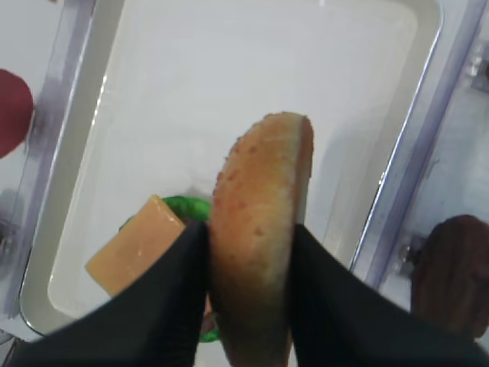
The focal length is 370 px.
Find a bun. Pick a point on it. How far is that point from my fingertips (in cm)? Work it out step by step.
Where the fingertips would meet: pixel (245, 248), depth ≈ 12.2 cm
Bun: pixel (260, 193), depth ≈ 10.0 cm
Forward = object depth - fingertip depth = 10.0 - 12.2 = -2.2 cm
Right of the fingertips ≈ 0.4 cm
Down from the fingertips ≈ -1.9 cm
Distance = sqrt(forward^2 + right^2 + down^2) = sqrt((-2.2)^2 + 0.4^2 + (-1.9)^2) = 2.9 cm
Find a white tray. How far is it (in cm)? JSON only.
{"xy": [197, 69], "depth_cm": 31.0}
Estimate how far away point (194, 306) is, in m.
0.10
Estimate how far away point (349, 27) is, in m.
0.29
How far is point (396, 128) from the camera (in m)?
0.28
